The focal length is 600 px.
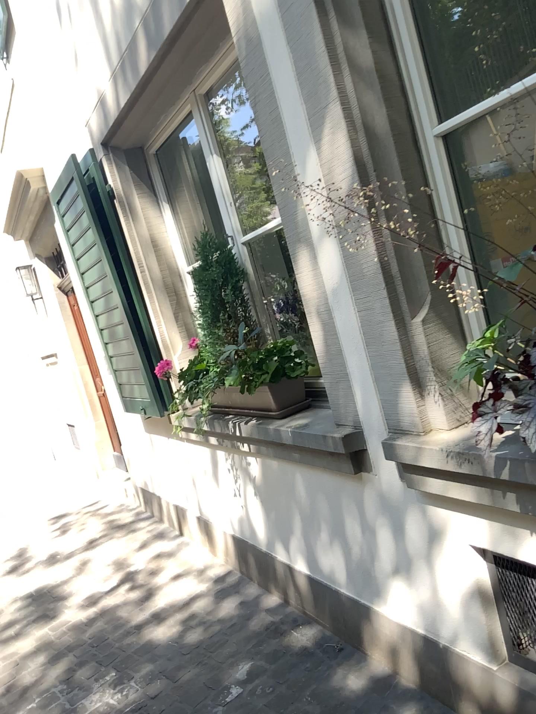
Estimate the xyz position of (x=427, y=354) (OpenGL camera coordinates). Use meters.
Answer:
(0.42, 0.00, -1.59)

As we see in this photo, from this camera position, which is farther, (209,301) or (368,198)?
(209,301)

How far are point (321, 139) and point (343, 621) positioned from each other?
5.73 feet

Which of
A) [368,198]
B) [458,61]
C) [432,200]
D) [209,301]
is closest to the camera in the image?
[368,198]

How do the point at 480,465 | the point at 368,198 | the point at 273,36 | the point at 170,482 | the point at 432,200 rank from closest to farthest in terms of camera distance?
the point at 368,198
the point at 480,465
the point at 432,200
the point at 273,36
the point at 170,482

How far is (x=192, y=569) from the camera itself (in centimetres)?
336

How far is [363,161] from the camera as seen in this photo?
1.56 metres

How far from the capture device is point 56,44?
3414mm

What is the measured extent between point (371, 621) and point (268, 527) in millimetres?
712

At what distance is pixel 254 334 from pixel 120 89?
1.30 meters

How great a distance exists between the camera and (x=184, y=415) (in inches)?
105

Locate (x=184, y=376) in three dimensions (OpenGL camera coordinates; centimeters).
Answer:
(-39, -10, -273)

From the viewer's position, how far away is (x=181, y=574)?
10.9ft

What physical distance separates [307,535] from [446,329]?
45.7 inches

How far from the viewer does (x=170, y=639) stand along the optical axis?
2.70m

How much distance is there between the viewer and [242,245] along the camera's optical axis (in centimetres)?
276

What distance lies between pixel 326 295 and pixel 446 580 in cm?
89

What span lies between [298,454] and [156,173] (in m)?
1.82

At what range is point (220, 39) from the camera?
2186 millimetres

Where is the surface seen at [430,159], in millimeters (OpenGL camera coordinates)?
(421, 513, -1560)

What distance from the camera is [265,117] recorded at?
185 cm
